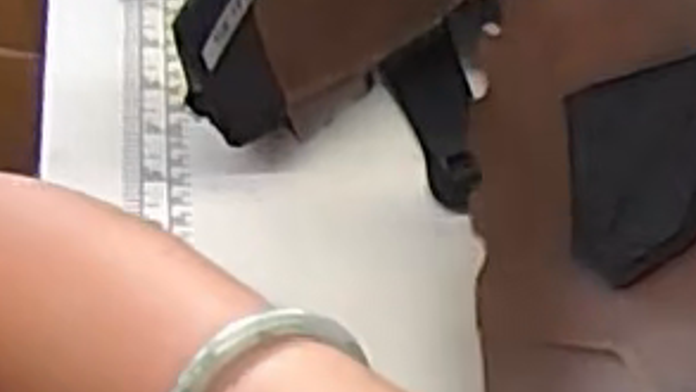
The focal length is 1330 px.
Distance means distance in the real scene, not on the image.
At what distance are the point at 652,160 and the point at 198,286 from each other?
132 millimetres

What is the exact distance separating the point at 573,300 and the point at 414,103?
19.2 cm

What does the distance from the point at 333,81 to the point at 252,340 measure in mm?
193

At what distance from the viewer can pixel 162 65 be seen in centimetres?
59.2

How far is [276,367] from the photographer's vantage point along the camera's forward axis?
0.325 metres

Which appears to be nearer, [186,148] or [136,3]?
[186,148]

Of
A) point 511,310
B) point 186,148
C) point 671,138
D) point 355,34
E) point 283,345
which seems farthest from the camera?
point 186,148

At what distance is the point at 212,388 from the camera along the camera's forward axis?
0.324 metres

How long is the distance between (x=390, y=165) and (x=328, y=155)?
0.088ft

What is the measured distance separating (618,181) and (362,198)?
0.574 feet

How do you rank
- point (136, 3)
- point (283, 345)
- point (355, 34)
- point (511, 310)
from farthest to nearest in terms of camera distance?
point (136, 3)
point (355, 34)
point (511, 310)
point (283, 345)

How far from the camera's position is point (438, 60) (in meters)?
0.575

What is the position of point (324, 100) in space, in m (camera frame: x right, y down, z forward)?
(-0.009, -0.037, 0.518)

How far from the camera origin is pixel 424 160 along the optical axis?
1.823 ft

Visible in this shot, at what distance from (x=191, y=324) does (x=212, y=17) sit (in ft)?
0.475

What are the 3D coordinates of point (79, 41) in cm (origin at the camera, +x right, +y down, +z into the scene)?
(-11.7, -6.8, 58.5)

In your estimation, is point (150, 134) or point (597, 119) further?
point (150, 134)

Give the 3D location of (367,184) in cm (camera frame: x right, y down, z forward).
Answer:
(0.8, -0.5, 54.7)

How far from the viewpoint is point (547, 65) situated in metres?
0.400

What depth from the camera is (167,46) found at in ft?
1.963

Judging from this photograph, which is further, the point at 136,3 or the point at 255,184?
the point at 136,3

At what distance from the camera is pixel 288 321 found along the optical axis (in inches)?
13.32

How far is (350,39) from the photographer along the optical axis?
49.1cm
